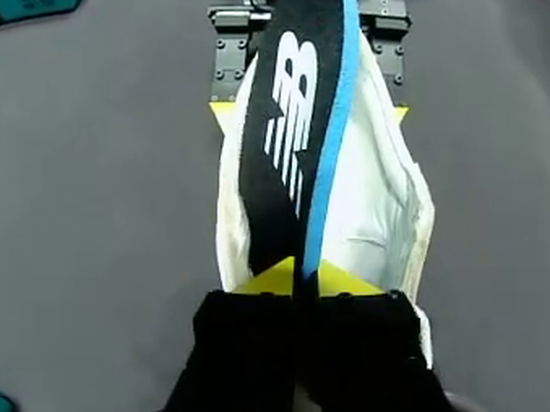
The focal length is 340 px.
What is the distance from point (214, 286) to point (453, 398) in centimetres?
18.5

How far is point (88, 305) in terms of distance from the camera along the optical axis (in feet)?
0.728

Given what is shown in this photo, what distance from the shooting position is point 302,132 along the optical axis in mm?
115

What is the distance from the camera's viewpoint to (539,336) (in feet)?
0.650

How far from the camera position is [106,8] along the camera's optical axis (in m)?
0.286

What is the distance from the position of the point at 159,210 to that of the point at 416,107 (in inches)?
8.28

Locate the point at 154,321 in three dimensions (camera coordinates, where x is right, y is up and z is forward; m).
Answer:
(-0.083, -0.082, 0.219)

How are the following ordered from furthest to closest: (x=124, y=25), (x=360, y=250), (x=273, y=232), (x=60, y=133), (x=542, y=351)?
(x=124, y=25), (x=60, y=133), (x=542, y=351), (x=360, y=250), (x=273, y=232)

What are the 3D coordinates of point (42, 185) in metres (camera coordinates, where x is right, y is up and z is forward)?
(-0.197, 0.005, 0.243)

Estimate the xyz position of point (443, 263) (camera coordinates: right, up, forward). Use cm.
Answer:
(11.5, -4.5, 21.9)

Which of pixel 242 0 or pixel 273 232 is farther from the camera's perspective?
pixel 242 0

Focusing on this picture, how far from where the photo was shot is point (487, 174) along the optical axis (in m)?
0.232

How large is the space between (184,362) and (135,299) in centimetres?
5.4

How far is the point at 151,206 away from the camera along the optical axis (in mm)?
237

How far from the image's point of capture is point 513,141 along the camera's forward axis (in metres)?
0.237

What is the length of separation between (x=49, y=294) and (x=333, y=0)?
10.85 inches

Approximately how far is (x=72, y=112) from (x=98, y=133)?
1.58 inches

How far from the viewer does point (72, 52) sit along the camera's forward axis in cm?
27.4

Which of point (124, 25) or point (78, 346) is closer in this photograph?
point (78, 346)

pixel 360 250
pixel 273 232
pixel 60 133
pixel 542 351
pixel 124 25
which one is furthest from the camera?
pixel 124 25

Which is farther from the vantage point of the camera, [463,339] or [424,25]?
[424,25]

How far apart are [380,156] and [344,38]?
6.7 centimetres

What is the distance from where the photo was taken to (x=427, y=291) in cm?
21.5
